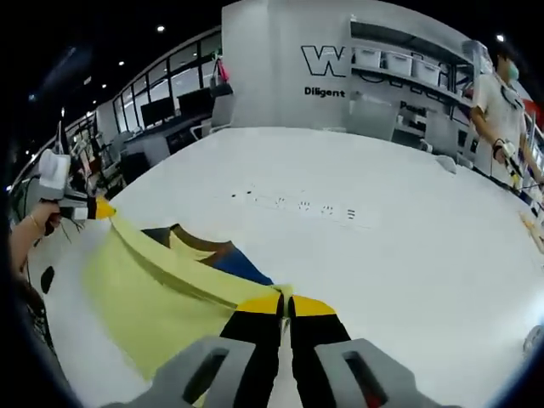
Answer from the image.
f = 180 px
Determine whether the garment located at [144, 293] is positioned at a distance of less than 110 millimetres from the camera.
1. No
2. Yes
1. No
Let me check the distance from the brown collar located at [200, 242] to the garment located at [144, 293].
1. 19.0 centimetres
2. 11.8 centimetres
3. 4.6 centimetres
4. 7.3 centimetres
2. 11.8 centimetres
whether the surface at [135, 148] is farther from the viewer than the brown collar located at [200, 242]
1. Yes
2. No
1. Yes
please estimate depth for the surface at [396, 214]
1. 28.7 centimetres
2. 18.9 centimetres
1. 28.7 centimetres
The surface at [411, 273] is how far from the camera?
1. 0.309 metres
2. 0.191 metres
2. 0.191 metres
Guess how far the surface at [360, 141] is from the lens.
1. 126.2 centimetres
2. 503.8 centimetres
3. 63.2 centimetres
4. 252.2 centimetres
3. 63.2 centimetres
